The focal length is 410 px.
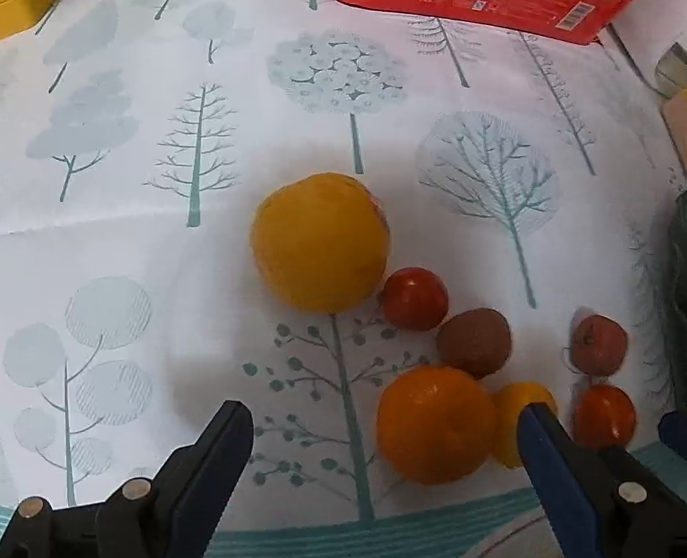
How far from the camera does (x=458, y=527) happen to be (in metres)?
0.15

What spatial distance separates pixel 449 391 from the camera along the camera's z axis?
13.3cm

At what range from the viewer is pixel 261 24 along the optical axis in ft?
0.78

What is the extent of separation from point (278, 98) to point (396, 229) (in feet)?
0.34

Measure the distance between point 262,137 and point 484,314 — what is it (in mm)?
141

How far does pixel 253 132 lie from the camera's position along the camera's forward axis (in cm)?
20.2

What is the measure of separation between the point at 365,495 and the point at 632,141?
0.34 m

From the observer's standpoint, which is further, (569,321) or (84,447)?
(569,321)

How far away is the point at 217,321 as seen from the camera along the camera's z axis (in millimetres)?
165

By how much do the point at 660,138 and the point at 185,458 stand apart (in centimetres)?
42.9

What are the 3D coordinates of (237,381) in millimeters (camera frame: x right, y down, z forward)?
(-43, 41, 158)

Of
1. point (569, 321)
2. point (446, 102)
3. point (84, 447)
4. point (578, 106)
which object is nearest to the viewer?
point (84, 447)

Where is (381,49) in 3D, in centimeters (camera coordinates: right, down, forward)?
(2.3, -15.6, 24.4)

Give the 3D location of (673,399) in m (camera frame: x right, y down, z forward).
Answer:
(0.208, 0.074, 0.187)

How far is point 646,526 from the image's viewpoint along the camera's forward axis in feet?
0.17

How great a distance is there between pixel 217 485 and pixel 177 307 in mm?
95

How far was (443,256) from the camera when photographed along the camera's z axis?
19.3 cm

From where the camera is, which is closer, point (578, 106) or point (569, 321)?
point (569, 321)

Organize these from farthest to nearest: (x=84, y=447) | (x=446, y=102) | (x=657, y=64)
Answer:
1. (x=657, y=64)
2. (x=446, y=102)
3. (x=84, y=447)

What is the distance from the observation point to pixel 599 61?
12.21 inches

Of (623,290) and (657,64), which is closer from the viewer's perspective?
(623,290)

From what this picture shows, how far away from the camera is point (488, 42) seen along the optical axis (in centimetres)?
27.3

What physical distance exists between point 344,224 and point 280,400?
74 millimetres
